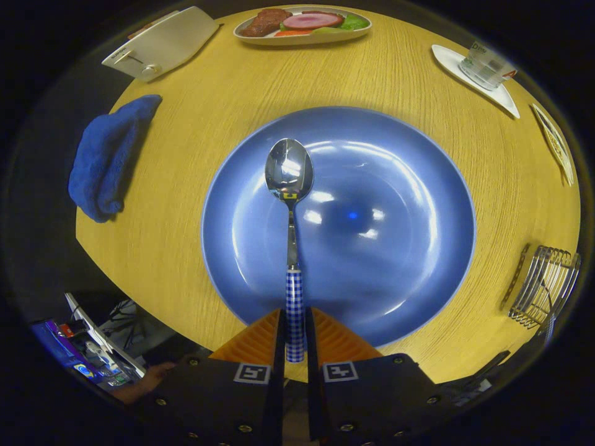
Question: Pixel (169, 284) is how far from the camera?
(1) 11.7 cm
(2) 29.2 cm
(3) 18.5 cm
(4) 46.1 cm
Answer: (3) 18.5 cm

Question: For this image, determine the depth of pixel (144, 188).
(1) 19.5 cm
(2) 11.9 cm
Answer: (1) 19.5 cm

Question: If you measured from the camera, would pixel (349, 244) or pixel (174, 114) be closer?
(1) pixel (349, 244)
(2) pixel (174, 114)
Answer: (1) pixel (349, 244)

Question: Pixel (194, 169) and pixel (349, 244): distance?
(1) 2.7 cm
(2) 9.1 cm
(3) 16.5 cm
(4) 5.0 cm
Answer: (3) 16.5 cm

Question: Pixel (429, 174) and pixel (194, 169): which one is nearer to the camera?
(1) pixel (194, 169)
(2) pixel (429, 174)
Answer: (2) pixel (429, 174)

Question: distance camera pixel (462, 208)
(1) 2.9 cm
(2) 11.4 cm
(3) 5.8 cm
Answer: (2) 11.4 cm

